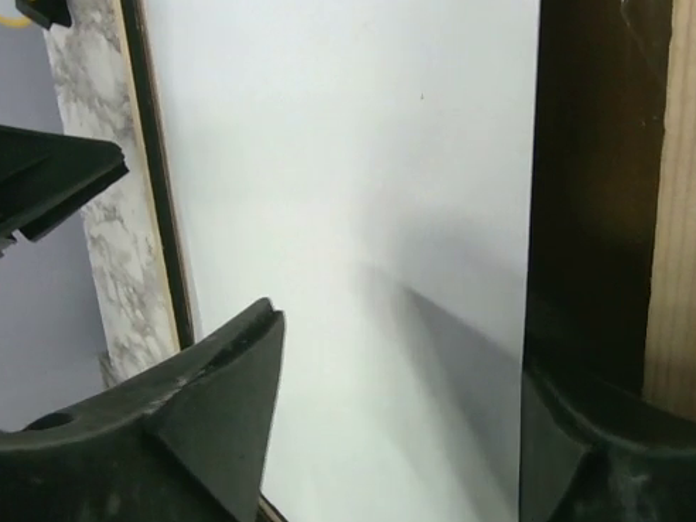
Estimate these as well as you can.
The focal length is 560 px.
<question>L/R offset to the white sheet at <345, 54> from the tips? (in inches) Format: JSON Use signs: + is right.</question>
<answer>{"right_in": -0.5}</answer>
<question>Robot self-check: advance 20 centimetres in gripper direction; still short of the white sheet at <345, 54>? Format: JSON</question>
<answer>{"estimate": false}</answer>
